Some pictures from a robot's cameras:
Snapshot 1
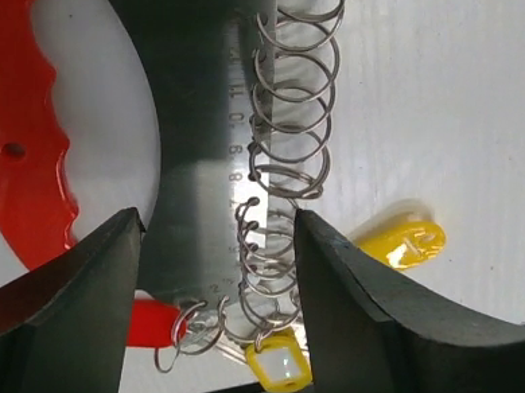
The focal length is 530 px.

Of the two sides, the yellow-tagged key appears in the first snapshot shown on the right.
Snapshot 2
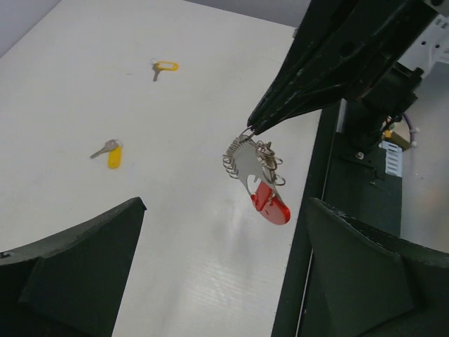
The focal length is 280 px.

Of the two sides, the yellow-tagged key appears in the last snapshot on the left.
